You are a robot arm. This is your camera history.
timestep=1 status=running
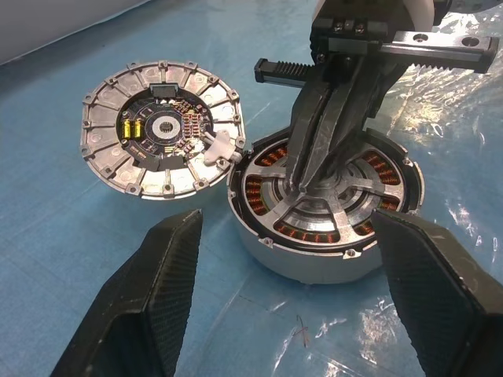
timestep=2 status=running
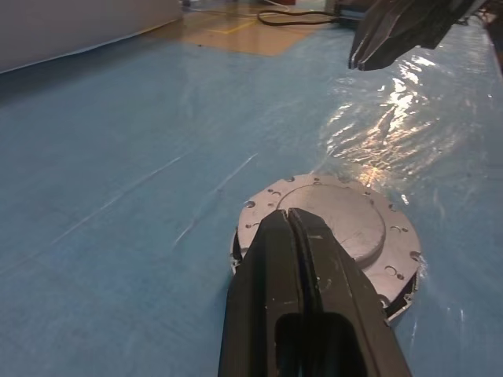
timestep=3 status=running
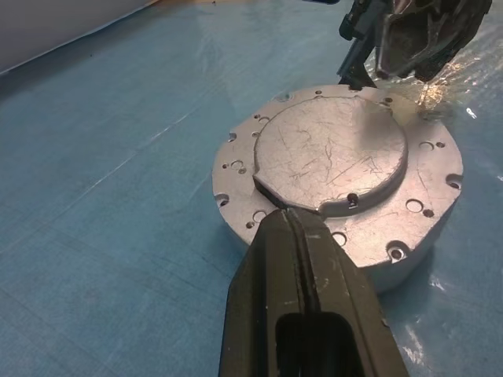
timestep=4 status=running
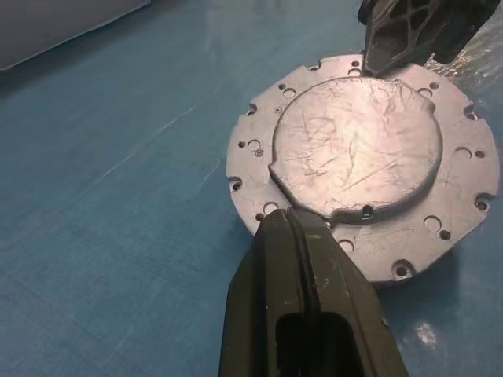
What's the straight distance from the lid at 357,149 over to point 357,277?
Estimated: 5.9 cm.
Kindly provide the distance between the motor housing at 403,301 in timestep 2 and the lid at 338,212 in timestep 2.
4.9 cm
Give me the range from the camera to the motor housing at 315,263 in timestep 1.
13.4 cm or so.
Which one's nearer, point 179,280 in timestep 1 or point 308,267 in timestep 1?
Point 179,280 in timestep 1, it seems.
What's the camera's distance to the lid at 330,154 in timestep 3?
11.9 cm from the camera.
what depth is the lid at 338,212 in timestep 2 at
Roughly 15.5 cm.
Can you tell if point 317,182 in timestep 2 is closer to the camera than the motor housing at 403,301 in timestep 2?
no
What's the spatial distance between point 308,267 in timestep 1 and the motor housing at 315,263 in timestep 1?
Straight line: 0.5 cm.
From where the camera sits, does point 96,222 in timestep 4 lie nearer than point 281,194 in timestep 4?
no
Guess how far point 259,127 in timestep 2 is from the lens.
34.1 cm, roughly.
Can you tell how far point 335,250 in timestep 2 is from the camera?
It's 7.4 cm away.
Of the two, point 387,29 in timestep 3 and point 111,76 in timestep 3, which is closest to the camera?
Going with point 387,29 in timestep 3.
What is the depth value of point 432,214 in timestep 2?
23.8 cm, roughly.
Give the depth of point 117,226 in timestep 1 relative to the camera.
Looks like 20.9 cm.
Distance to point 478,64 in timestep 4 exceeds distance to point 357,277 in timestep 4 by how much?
It's 16.5 cm farther away.
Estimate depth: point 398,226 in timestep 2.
Roughly 15.7 cm.
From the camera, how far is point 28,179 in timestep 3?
24.8 cm, roughly.
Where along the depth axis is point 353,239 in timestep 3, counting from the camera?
That's 10.3 cm.
